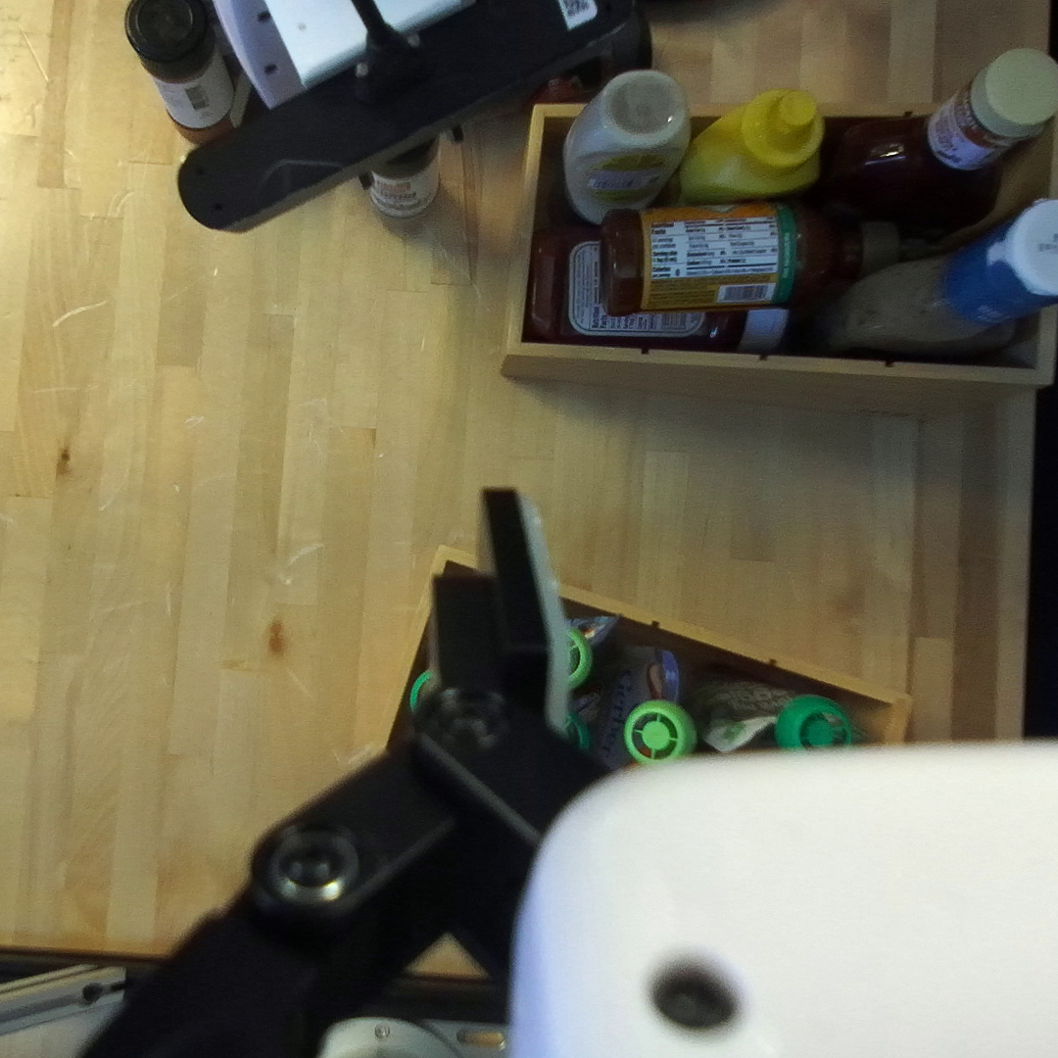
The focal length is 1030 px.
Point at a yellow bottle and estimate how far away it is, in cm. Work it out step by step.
Location: (749, 160)
Edges: (685, 154), (821, 138)
Apparent span = √((821 − 685)² + (154 − 138)²) = 137 px
True span ≈ 6.8 cm
Distance from the camera = focal length × true span ÷ apparent span = 1030 × 6.8 ÷ 137 = 51.1 cm
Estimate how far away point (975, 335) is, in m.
0.506
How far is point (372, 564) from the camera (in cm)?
63.8
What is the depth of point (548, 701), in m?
0.123
